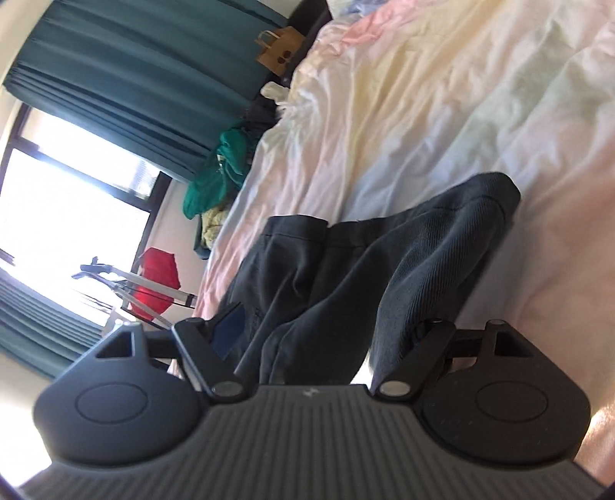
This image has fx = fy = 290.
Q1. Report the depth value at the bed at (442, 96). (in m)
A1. About 0.254 m

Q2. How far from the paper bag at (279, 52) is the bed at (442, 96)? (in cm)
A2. About 147.5 cm

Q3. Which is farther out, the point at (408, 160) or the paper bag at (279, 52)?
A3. The paper bag at (279, 52)

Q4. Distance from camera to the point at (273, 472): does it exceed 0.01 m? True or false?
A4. True

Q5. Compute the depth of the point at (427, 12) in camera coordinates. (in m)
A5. About 0.329 m

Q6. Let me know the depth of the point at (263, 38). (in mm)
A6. About 1335 mm

